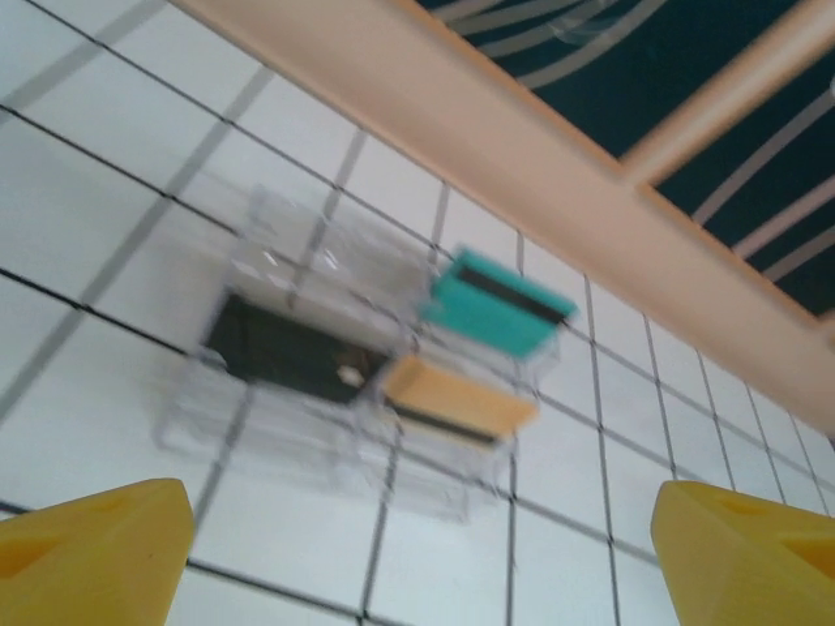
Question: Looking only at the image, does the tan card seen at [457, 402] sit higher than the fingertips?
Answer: Yes

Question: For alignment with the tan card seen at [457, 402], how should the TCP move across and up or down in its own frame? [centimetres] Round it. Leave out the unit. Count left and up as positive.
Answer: [-2, -11]

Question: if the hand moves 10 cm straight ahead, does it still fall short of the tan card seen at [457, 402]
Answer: Yes

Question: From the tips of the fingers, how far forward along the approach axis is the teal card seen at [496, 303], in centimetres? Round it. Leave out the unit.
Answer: 21

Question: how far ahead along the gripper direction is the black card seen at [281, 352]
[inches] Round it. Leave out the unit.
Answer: 6

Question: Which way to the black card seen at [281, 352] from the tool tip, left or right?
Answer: left

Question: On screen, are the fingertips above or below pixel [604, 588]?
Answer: Above

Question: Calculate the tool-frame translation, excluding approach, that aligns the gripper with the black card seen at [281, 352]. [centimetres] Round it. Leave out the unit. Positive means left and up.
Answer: [7, -6]

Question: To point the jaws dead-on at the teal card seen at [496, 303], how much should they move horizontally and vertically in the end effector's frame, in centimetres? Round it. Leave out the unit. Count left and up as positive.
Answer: [-5, -6]

